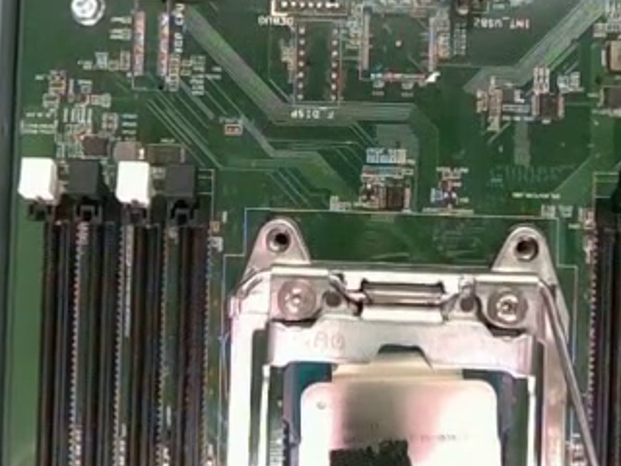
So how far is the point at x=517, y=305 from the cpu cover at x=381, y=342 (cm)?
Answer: 3.1 cm
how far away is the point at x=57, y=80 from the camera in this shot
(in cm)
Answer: 17.7 cm
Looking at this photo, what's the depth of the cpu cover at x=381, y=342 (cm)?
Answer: 17.0 cm
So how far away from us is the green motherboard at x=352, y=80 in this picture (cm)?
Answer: 17.4 cm
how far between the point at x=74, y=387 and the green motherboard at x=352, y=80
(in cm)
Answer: 9.4 cm
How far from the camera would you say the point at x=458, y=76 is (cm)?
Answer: 17.3 cm
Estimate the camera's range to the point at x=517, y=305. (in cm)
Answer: 17.0 cm
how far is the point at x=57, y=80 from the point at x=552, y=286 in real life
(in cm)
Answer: 12.2 cm
